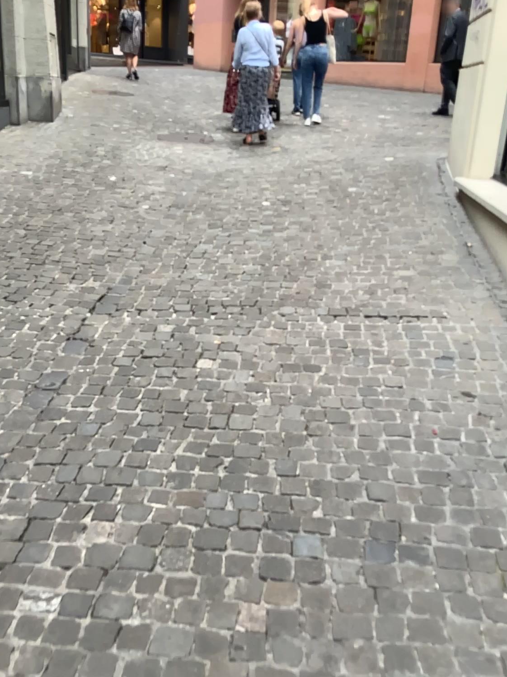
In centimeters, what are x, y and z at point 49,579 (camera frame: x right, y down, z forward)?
(-58, 69, 202)

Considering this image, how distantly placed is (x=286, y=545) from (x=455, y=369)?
1.47 meters

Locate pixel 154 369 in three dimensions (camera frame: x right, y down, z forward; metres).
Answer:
(-0.46, 0.14, 3.28)

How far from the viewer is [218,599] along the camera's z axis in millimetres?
1962

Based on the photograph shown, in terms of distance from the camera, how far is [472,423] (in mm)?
2853

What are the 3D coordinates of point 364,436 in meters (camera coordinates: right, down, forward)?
(0.43, 0.38, 2.76)

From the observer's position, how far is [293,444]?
270cm

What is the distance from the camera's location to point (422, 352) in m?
3.45

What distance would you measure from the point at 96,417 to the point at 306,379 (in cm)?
94

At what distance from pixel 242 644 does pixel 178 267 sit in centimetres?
302

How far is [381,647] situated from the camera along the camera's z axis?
182 centimetres

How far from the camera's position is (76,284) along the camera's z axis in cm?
425

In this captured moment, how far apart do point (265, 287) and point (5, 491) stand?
7.24 ft

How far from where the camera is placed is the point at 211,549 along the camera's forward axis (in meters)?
2.16

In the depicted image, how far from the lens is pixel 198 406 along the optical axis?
2967 millimetres

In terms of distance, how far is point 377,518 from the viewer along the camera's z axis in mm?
2298

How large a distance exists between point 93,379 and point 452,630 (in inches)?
74.4

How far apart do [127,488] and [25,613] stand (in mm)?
624
